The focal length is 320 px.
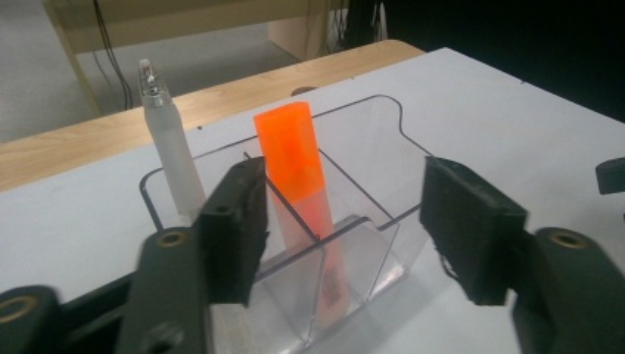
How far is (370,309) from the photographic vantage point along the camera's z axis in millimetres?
194

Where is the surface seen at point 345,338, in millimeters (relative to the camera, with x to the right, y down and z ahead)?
(19, 91, 180)

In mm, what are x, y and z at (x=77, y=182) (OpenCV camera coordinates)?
(-186, 4, 251)

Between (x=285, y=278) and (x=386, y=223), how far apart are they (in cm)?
5.0

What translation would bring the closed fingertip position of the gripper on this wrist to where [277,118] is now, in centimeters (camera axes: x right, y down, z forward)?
(-2.4, -2.6, 2.0)

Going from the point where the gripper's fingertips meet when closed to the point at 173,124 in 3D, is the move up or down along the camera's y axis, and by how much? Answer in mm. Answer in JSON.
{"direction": "up", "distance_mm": 21}

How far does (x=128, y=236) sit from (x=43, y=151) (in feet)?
0.57

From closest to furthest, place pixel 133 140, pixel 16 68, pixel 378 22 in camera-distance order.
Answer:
pixel 133 140 → pixel 378 22 → pixel 16 68

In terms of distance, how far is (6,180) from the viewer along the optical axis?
0.900 feet

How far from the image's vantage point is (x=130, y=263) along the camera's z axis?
0.664 ft

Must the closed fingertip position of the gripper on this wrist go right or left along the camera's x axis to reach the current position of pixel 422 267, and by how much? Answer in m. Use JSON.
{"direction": "right", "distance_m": 0.065}

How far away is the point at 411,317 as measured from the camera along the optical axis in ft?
0.63

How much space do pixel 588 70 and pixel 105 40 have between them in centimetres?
150.1

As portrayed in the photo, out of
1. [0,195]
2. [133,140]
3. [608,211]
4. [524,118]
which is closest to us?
[0,195]

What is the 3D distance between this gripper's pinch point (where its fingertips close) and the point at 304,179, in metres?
0.04

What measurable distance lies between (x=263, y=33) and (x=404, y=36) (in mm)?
1359

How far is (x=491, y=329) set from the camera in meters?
0.19

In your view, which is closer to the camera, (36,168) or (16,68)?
(36,168)

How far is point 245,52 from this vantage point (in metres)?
2.08

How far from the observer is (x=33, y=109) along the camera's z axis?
5.033ft

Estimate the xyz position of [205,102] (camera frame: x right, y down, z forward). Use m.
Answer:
(-0.129, -0.090, 0.385)

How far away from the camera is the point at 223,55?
2017mm

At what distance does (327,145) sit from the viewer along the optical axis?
172 millimetres

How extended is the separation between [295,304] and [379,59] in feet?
1.52

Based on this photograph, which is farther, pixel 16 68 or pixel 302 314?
pixel 16 68

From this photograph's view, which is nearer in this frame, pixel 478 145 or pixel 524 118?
pixel 478 145

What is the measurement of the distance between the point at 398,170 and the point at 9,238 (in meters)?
0.26
